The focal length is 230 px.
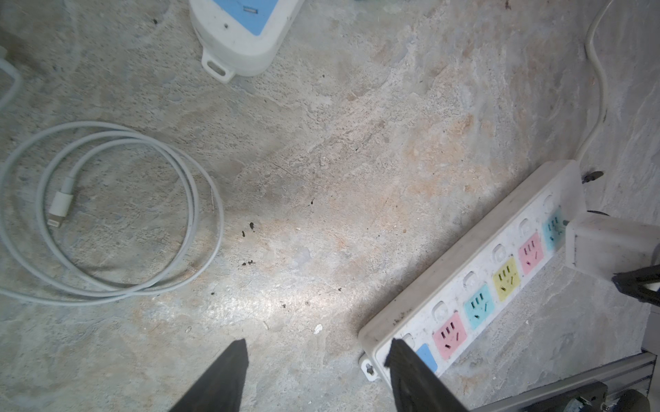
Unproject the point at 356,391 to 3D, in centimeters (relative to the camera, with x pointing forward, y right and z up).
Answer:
(22.3, 3.5, -16.0)

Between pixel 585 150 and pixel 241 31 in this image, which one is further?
pixel 585 150

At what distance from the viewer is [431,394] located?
6.4cm

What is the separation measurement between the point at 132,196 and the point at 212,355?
0.118m

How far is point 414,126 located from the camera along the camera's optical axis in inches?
8.21

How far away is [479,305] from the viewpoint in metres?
0.229

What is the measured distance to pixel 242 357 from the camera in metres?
0.085

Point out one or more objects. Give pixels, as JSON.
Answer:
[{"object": "coiled white cable", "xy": [107, 214]}]

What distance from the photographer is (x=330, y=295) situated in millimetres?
201

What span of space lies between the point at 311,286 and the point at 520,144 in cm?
27.5

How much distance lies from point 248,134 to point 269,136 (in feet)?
0.047

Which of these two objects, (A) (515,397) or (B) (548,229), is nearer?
(B) (548,229)

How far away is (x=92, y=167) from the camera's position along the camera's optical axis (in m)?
0.136

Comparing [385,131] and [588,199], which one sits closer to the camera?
[385,131]

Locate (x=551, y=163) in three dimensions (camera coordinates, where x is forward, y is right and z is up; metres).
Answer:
(0.264, 0.264, 0.057)

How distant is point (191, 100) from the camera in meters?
0.149

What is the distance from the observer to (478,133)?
23.6 cm

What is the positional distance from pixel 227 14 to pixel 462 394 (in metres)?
0.406
